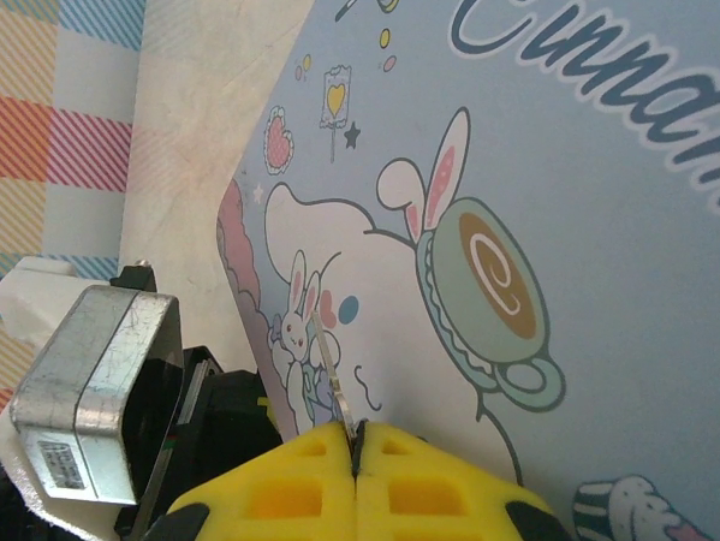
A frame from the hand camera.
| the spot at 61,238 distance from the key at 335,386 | 59.2 cm |
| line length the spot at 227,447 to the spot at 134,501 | 5.2 cm |
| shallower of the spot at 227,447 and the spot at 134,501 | the spot at 134,501 |
